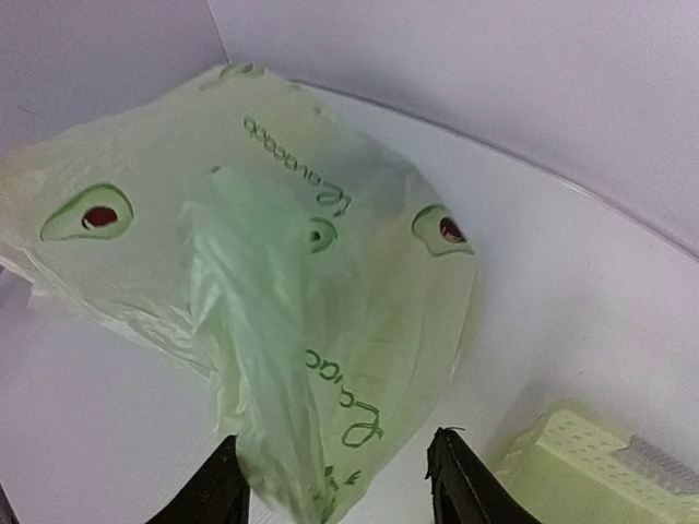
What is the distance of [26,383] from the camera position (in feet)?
1.09

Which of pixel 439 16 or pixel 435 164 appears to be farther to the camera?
pixel 435 164

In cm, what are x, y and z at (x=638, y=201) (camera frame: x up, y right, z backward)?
(7.3, 35.1, -34.5)

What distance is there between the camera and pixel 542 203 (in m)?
0.38

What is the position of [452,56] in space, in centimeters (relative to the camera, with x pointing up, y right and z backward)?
(23.9, 12.8, -37.7)

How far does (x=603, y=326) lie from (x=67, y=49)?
0.76 meters

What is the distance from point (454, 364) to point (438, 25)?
35.5 cm

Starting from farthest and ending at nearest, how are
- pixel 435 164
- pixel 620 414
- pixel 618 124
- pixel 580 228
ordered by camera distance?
pixel 435 164 > pixel 580 228 > pixel 618 124 > pixel 620 414

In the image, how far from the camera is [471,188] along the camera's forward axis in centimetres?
40.0

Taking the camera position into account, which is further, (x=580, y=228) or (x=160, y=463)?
(x=580, y=228)

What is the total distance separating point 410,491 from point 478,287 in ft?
0.63

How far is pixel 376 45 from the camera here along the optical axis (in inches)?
16.95

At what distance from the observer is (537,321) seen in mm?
309

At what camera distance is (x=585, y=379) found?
10.74 inches

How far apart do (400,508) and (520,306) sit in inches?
8.08

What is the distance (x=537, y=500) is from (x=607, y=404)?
10.6 cm

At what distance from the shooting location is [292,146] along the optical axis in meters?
0.27

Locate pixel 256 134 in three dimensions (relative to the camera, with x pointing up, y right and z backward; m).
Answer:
(0.095, -0.064, -0.264)

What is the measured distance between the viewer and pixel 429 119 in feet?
1.57

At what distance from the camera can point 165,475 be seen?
0.27 metres

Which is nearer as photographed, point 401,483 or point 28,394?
point 401,483

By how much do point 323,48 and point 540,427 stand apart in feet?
1.76

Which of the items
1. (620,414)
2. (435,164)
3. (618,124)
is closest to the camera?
(620,414)
